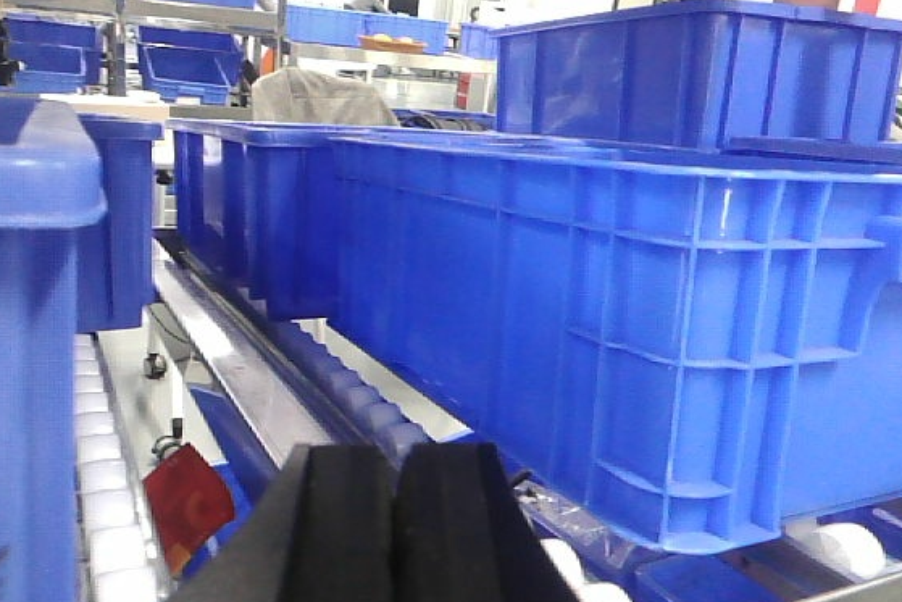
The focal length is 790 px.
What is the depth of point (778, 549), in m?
0.405
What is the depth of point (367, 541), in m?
0.090
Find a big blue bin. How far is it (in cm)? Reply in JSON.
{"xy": [115, 263], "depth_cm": 63.7}
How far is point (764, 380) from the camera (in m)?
0.348
